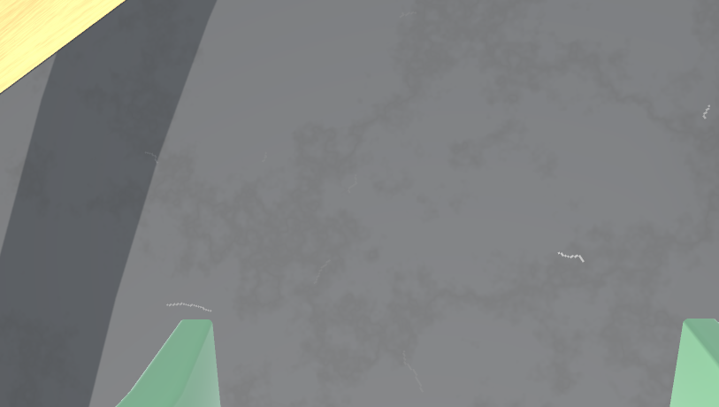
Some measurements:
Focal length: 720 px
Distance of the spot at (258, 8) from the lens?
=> 29.8 centimeters
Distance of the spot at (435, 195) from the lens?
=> 27.9 centimeters
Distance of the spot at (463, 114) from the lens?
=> 27.8 centimeters
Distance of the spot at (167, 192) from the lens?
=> 30.1 centimeters
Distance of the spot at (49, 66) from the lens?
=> 31.6 centimeters
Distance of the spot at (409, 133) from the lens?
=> 28.2 centimeters
